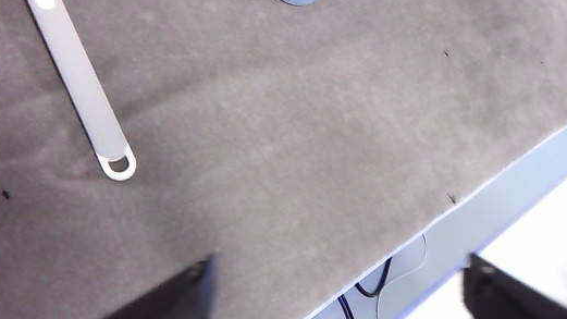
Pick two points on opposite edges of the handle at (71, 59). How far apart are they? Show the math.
Physical size ≈ 1.8 cm
Endpoints: (57, 66), (84, 53)
Apparent size = √((84 - 57)² + (66 - 53)²) = 30 px
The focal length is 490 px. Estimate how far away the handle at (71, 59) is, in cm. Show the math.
Distance from the camera = focal length · physical size / apparent size = 490 · 1.8 / 30 = 29.4 cm
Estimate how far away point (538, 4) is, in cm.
62.0
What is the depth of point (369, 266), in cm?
36.1
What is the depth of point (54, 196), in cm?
28.2
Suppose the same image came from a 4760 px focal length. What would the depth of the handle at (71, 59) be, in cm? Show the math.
Distance from the camera = focal length · physical size / apparent size = 4760 · 1.8 / 30 = 285.6 cm
